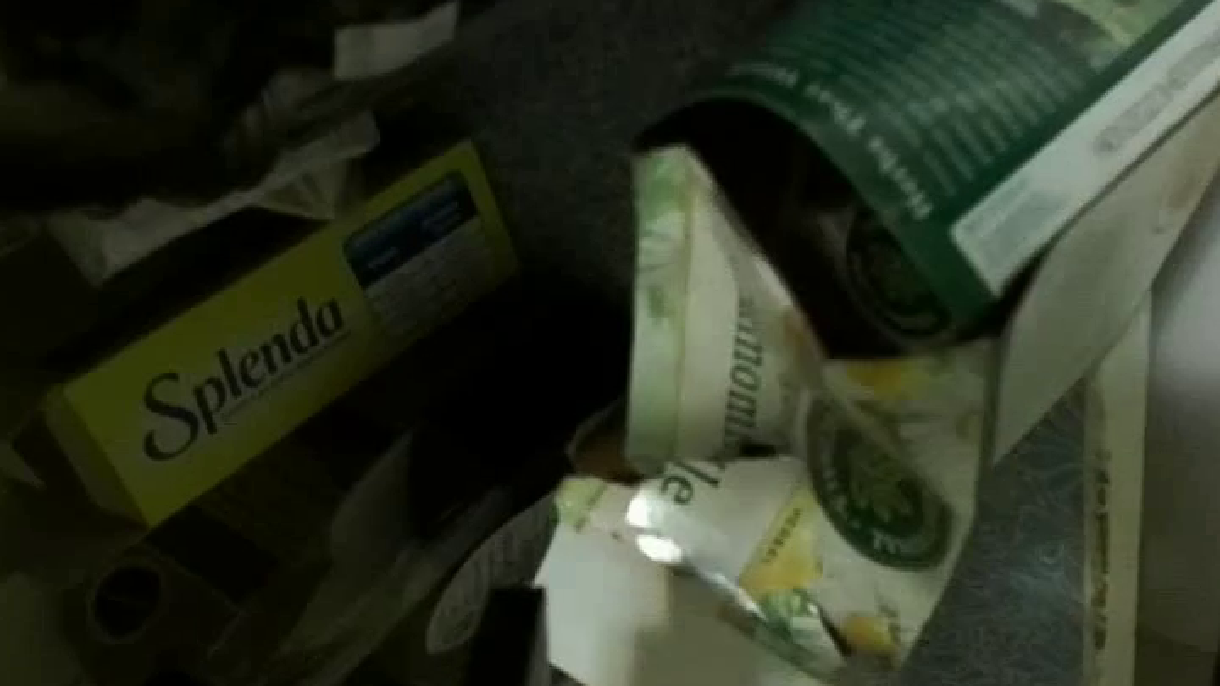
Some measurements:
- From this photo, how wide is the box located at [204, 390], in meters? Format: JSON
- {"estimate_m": 0.046}
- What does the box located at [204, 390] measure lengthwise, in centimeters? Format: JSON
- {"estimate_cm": 15.0}
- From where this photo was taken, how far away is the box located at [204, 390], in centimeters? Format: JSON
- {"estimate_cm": 34.6}
